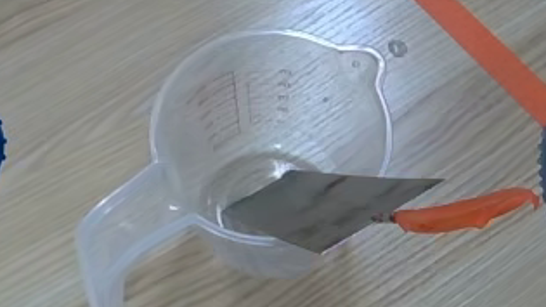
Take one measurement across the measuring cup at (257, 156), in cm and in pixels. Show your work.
Actual size ≈ 11.1 cm
Edges: (107, 197), (388, 121)
Apparent size = √((388 - 107)² + (197 - 121)²) = 291 px
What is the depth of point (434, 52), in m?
0.38
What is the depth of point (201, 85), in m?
0.29
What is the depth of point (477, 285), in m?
0.31
